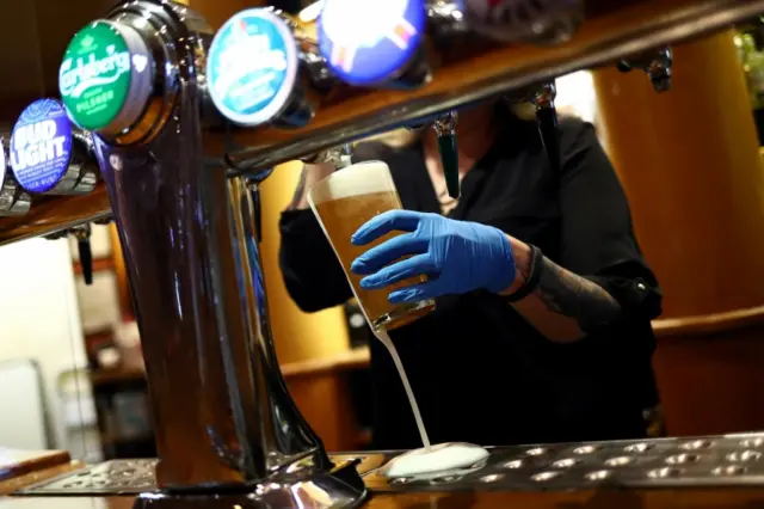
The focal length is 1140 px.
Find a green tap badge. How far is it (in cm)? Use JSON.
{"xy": [96, 75], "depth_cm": 94.5}
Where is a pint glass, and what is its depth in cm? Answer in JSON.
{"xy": [344, 221], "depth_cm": 105.1}
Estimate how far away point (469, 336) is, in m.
1.430
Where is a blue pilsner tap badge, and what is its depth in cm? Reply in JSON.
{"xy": [252, 67], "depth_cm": 88.4}
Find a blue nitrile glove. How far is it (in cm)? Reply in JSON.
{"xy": [433, 256], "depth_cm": 100.7}
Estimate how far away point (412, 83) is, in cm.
84.7
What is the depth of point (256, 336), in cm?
97.8
